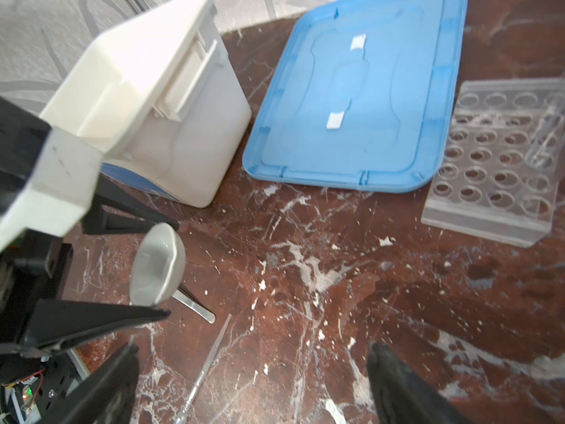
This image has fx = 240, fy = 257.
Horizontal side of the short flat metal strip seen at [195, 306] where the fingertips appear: right
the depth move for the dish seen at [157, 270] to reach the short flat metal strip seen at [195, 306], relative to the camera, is farther
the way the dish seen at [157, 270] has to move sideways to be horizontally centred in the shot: right.
